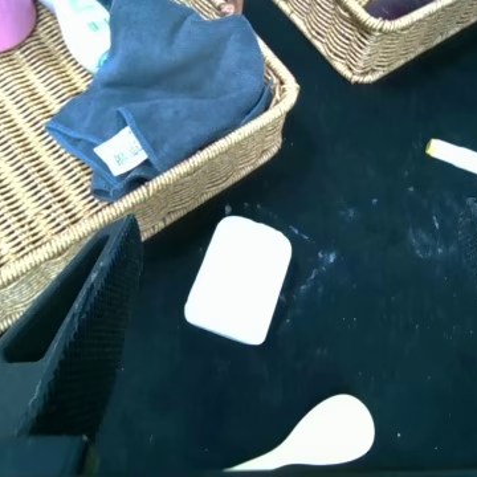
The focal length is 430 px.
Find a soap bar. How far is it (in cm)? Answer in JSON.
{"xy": [233, 298], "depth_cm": 29.8}
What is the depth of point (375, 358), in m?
0.316
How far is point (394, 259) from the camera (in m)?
0.349
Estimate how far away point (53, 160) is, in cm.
33.2
